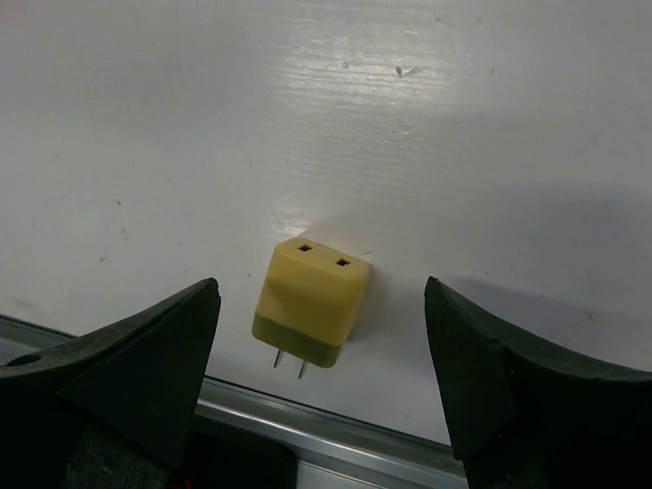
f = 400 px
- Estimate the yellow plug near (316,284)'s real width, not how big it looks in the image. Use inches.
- 1.6 inches
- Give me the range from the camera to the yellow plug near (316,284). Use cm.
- I'd say 16.0 centimeters.
